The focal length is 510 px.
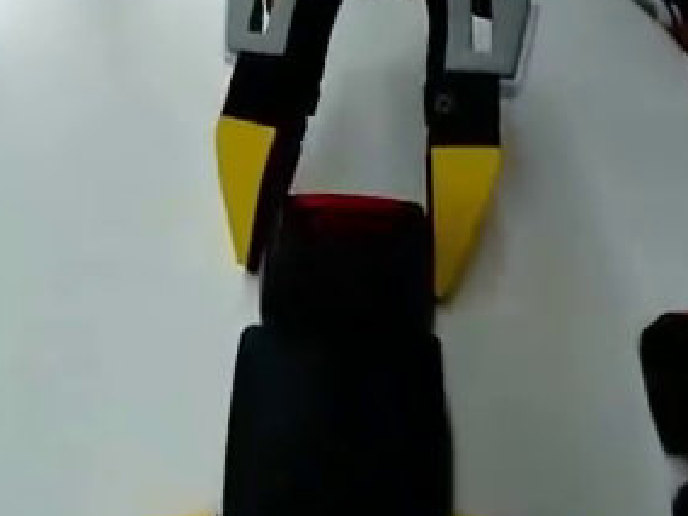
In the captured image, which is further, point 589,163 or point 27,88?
point 27,88

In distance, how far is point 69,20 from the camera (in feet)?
1.052

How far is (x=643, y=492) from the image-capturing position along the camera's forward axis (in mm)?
125

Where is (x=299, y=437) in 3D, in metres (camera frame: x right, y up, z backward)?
(-0.009, -0.038, -0.103)

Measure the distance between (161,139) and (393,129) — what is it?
0.348 ft

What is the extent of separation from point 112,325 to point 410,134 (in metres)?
0.148

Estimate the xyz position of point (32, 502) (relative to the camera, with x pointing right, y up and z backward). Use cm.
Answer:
(-9.2, -7.2, -11.9)

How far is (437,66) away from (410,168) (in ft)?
0.216

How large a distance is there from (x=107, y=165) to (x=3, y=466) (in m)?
0.136

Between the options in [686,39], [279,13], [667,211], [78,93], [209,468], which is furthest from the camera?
[686,39]

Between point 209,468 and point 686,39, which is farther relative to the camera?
point 686,39

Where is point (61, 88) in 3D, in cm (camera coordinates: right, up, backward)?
(-16.3, 10.1, -25.5)

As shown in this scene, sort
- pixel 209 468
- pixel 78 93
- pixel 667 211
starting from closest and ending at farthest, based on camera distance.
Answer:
1. pixel 209 468
2. pixel 667 211
3. pixel 78 93

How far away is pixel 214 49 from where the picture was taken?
27.4cm

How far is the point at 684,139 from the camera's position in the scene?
237mm

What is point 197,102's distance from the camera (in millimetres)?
238

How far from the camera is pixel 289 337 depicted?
12.5 cm

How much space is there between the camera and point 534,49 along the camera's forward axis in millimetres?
285

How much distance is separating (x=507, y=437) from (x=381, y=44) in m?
0.226

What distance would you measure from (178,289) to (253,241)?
1.25 inches

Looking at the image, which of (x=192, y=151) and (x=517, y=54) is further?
(x=192, y=151)

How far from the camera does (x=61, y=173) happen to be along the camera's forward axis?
0.207 meters

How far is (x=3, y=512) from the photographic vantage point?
11.5 centimetres
